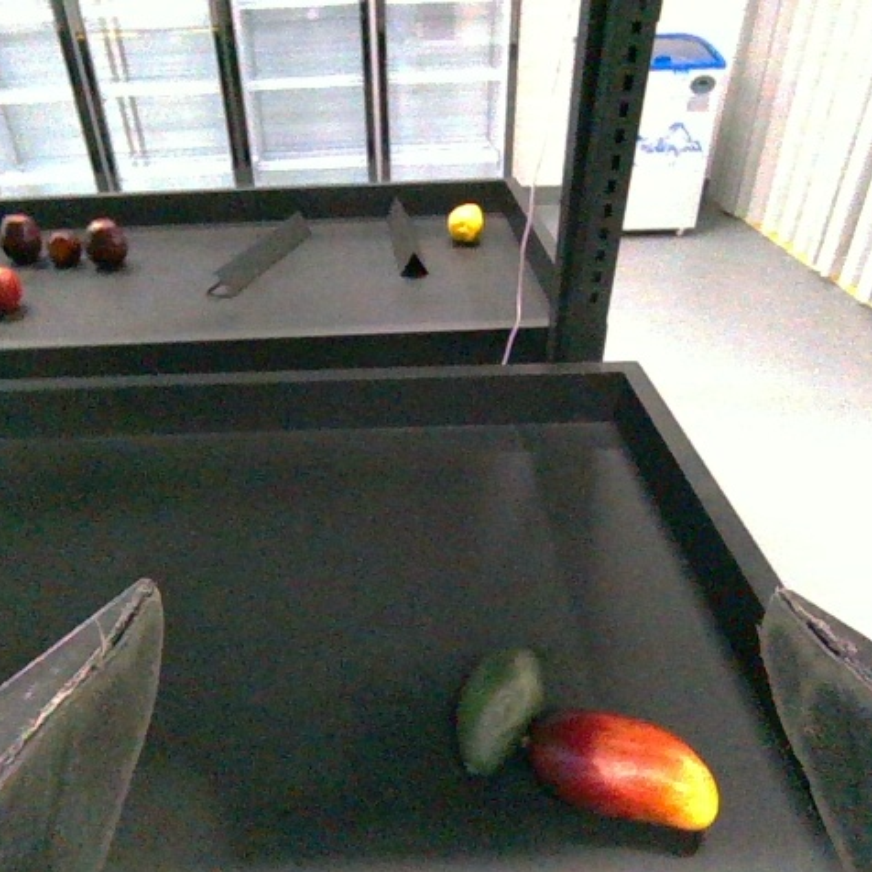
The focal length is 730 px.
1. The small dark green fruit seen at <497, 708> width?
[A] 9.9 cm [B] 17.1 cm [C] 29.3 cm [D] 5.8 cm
D
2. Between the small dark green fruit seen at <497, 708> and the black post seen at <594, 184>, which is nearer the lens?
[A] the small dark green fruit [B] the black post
A
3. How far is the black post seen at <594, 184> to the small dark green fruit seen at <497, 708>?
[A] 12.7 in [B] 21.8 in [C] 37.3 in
B
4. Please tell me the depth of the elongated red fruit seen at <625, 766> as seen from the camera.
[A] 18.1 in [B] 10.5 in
A
